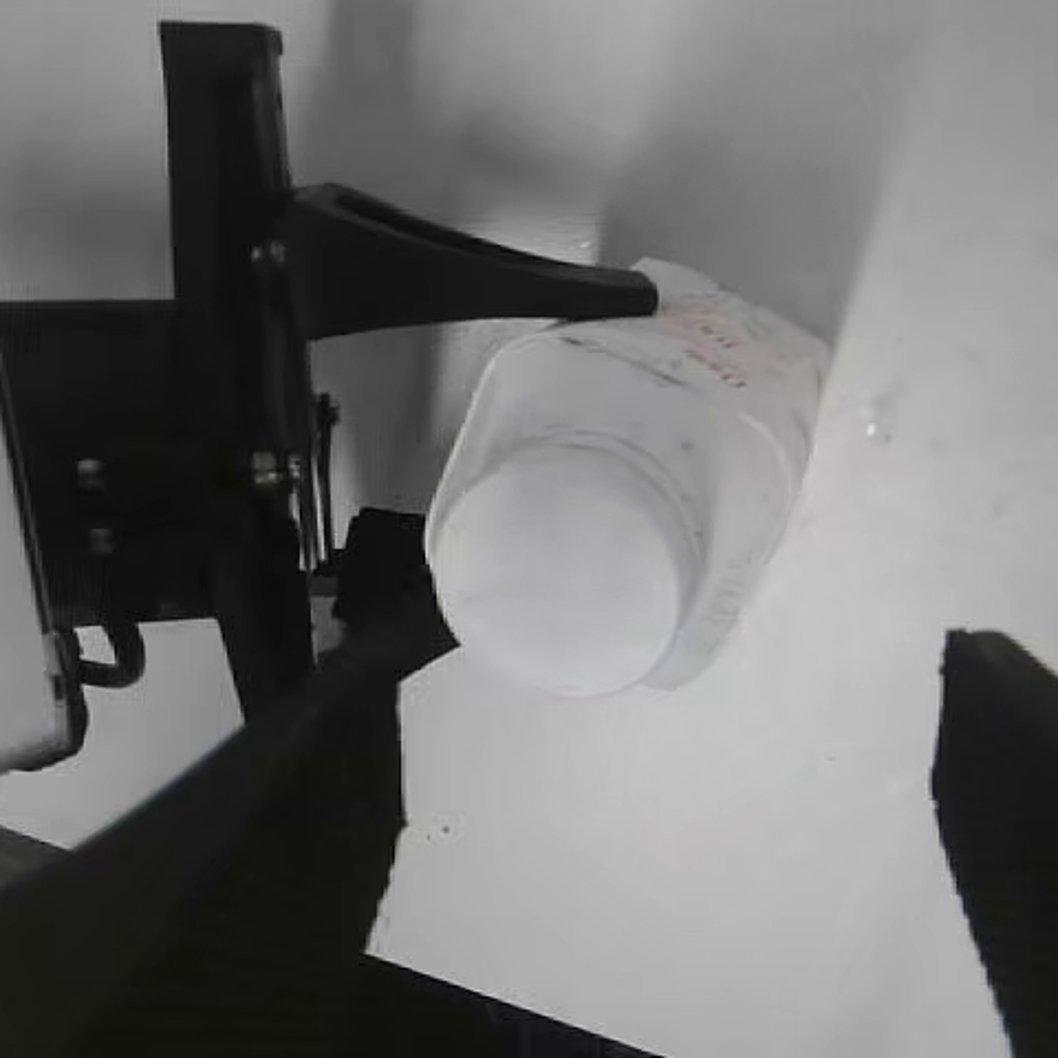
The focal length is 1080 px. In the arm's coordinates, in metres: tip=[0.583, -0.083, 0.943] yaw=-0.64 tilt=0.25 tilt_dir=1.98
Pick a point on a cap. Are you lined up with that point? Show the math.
Cap: pixel (563, 563)
Going straight down, the gripper lands at: (746, 531)
Gap right in the image ≈ -0.025 m
Gap up in the image ≈ 0.001 m
Image right, in the arm's axes = (cos(yaw), sin(yaw)) = (cos(-0.64), sin(-0.64)) = (0.802, -0.597)
Image up, in the arm's axes = (-sin(yaw), cos(yaw)) = (0.597, 0.802)
Move = gap right × image right + gap up × image up = -0.025 × (0.802, -0.597) + 0.001 × (0.597, 0.802) = (-0.019, 0.016) m
Target = tip + move = (0.583, -0.083) + (-0.019, 0.016) = (0.564, -0.067) m
Length of the move = √((-0.019)² + 0.016²) = 0.025 m
Lined up (within 0.02 m)? 0.025 ≥ 0.02, so no
